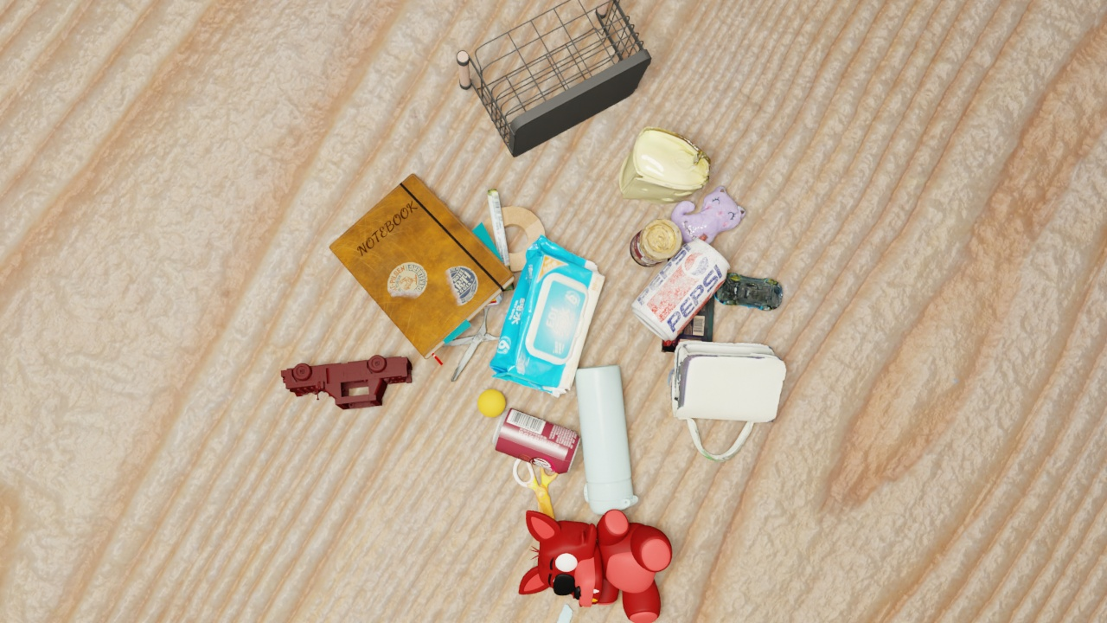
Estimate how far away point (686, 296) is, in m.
1.077
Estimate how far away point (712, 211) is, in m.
1.145
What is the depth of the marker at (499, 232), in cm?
112.0
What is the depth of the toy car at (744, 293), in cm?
116.4
